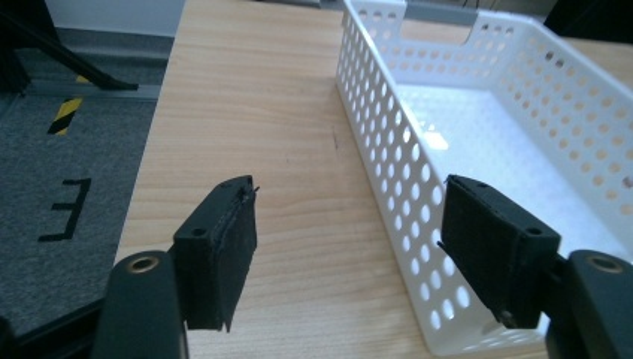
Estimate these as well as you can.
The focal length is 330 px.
Locate the basket and estimate the distance from the camera (centimetres).

column 388, row 150, 21 cm

The spot at column 115, row 127 is how far from the camera (centimetres)? Roughly is fine.

106

I want to know how far the spot at column 503, row 60 is from the camera. Use centimetres. Roughly is fine.

36

